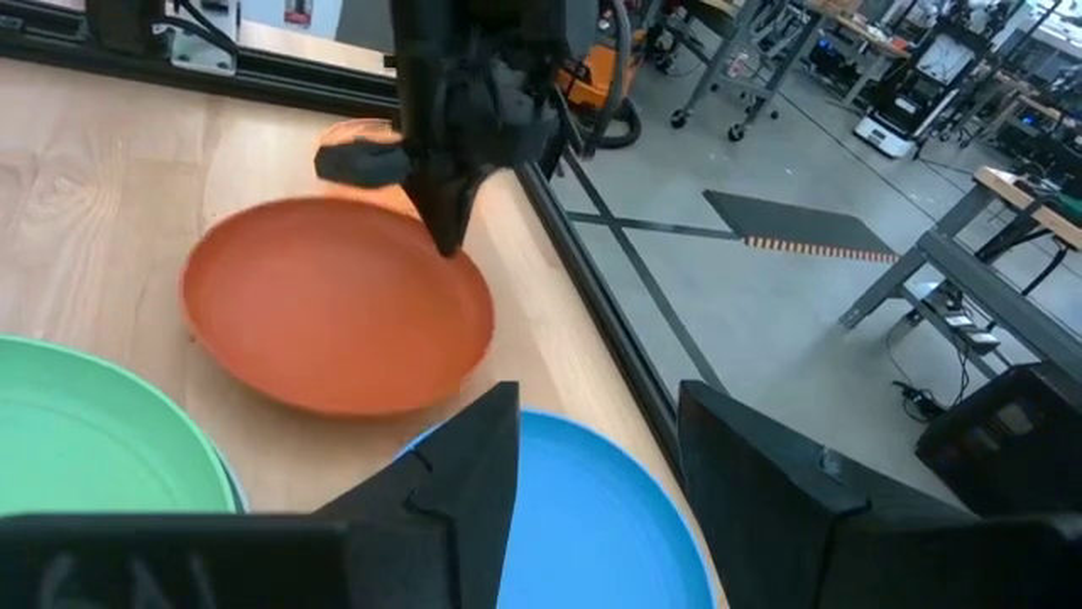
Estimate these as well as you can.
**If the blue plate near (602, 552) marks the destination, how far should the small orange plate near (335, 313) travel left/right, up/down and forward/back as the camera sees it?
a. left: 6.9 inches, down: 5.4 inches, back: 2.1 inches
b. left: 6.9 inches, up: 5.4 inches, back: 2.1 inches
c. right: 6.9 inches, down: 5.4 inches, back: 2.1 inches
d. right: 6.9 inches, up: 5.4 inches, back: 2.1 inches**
c.

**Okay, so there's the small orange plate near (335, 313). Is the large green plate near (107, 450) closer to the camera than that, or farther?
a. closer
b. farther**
a.

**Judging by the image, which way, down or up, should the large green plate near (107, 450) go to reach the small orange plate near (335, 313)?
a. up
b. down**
a.

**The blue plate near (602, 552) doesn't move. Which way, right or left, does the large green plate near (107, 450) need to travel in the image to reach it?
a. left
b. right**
b.

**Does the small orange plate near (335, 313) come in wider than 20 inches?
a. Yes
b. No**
b.

